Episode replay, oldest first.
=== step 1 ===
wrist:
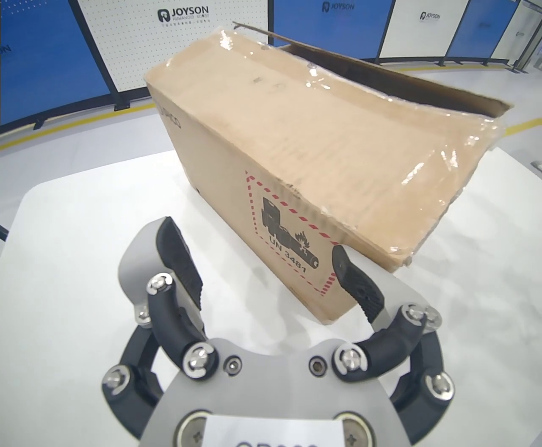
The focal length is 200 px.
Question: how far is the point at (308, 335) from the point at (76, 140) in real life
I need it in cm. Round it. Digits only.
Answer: 218

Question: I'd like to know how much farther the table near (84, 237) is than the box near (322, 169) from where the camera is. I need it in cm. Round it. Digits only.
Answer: 17

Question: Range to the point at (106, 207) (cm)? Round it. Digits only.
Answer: 32

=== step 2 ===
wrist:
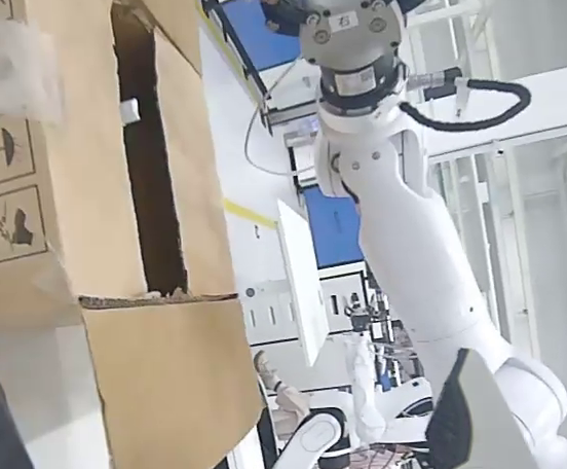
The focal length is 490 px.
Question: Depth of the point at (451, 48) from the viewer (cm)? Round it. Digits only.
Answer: 731

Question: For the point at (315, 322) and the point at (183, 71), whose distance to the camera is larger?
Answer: point at (315, 322)

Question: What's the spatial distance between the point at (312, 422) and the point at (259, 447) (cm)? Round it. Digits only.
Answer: 26

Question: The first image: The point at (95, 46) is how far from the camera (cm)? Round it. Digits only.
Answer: 143

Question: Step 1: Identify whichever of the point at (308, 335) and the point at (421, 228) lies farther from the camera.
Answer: point at (308, 335)

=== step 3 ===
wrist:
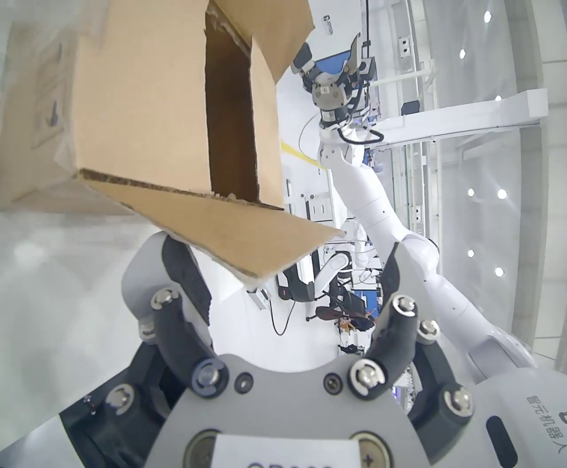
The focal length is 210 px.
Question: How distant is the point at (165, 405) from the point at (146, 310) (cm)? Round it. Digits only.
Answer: 3

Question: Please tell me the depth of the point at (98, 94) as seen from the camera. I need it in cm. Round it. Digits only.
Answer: 12

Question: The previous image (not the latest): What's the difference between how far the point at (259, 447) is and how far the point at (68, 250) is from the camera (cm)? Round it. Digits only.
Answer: 177

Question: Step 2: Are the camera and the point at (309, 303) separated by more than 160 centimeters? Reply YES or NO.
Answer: YES

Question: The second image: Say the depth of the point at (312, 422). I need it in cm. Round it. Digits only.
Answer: 200

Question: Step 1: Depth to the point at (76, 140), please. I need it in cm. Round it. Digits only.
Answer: 148

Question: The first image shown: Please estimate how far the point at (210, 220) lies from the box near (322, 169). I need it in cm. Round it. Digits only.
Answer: 23

